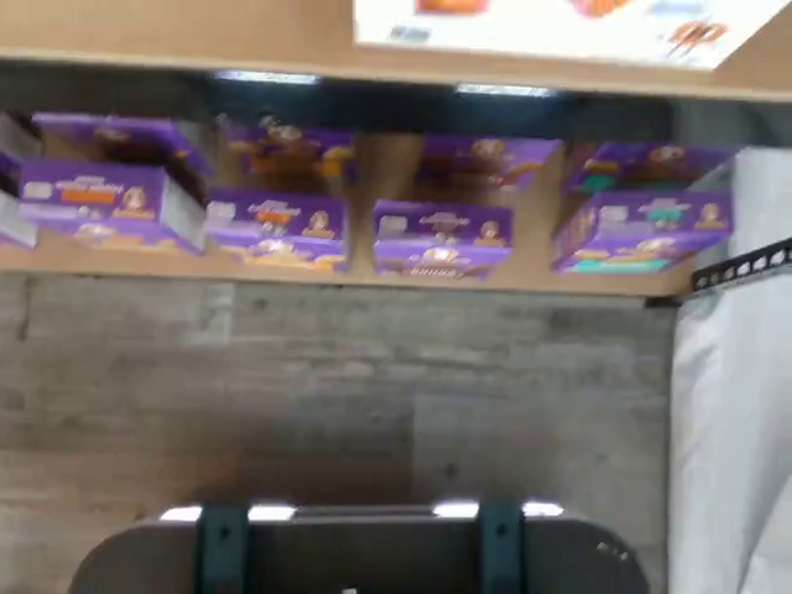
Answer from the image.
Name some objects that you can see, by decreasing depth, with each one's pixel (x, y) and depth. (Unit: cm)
1. white plastic sheet: [731, 458], 96.1 cm
2. purple snack box: [17, 145], 88.1 cm
3. purple snack box: [16, 230], 87.2 cm
4. purple snack box: [593, 167], 85.7 cm
5. purple snack box: [506, 163], 83.9 cm
6. purple snack box: [272, 147], 83.1 cm
7. purple snack box: [187, 142], 80.9 cm
8. purple snack box: [625, 232], 75.4 cm
9. purple snack box: [448, 241], 74.3 cm
10. purple snack box: [258, 227], 73.6 cm
11. purple snack box: [103, 206], 73.2 cm
12. white cardboard box: [684, 34], 26.5 cm

